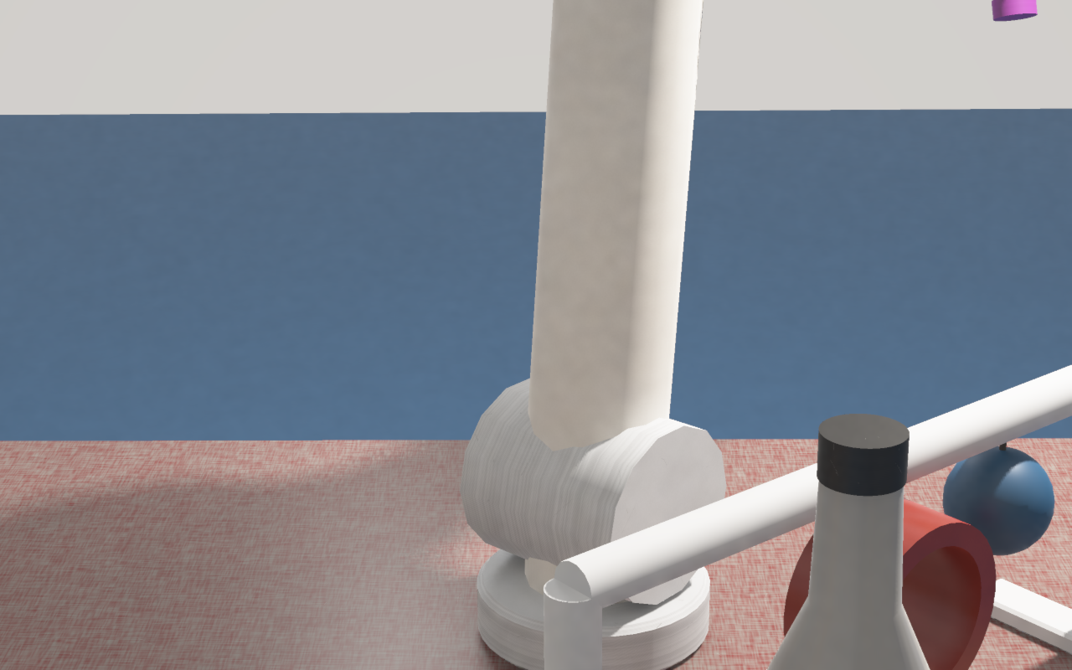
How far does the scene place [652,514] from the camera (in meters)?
1.039

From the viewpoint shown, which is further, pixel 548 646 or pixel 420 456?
pixel 420 456

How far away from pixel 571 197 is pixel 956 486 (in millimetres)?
252

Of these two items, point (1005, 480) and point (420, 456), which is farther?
point (420, 456)

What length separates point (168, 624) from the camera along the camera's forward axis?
3.694 feet

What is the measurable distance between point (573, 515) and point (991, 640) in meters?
0.267

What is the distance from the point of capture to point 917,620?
931 millimetres

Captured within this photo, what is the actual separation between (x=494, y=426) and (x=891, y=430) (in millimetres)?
474

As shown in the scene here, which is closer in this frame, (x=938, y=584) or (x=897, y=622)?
(x=897, y=622)

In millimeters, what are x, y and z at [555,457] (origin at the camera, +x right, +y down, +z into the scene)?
(11, 68, 1046)

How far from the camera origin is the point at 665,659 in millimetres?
1062

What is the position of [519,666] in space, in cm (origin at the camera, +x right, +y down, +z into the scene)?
(-0.9, 18.8, 106.7)

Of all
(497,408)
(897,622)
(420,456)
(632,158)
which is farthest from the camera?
(420,456)

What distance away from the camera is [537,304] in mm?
1051

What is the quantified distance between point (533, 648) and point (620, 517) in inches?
3.90

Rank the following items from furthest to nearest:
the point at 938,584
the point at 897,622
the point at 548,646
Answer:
the point at 938,584
the point at 548,646
the point at 897,622

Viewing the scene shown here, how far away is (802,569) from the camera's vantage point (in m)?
0.880

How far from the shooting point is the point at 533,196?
14.408 feet

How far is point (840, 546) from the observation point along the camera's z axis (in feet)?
2.059

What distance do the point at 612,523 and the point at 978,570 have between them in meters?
0.205

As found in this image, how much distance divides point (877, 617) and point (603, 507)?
39.1 cm

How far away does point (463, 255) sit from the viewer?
13.017ft

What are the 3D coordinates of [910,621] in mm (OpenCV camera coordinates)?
(186, 142, 934)
